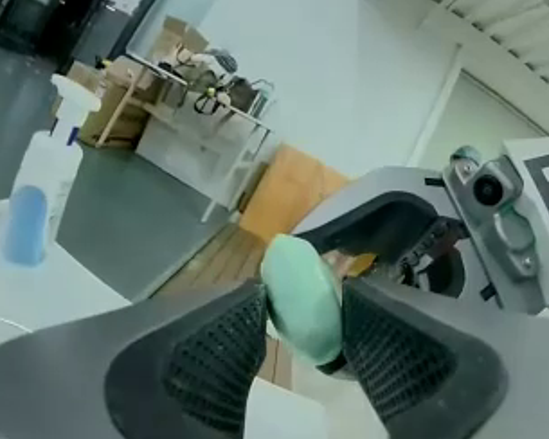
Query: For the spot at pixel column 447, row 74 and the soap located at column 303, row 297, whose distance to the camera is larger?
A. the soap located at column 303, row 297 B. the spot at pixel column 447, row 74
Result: B.
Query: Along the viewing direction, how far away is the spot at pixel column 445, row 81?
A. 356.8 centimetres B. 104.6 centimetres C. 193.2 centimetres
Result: C.
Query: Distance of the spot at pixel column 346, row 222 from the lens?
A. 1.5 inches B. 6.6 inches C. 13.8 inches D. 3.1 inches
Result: B.
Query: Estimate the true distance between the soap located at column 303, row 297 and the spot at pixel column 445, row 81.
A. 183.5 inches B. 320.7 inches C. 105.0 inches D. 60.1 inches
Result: C.
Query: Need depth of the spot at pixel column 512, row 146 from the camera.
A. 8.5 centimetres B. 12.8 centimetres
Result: B.
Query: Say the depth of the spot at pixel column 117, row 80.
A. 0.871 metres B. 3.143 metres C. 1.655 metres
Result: C.
